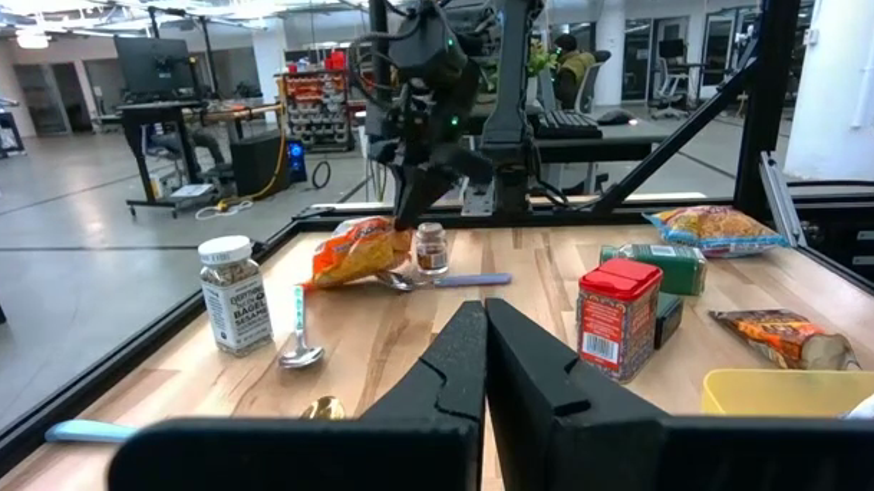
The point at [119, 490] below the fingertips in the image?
yes
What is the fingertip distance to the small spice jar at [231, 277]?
0.376 metres
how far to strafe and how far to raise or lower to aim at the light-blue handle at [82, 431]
left by 0.278 metres, then down by 0.199 metres
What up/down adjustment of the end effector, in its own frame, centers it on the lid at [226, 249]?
down by 0.099 metres
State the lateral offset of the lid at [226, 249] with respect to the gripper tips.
left by 0.205 metres
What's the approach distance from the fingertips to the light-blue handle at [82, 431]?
0.176 metres
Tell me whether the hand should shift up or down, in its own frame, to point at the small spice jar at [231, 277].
down
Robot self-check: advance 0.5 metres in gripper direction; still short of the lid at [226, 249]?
no
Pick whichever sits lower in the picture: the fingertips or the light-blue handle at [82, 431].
the light-blue handle at [82, 431]
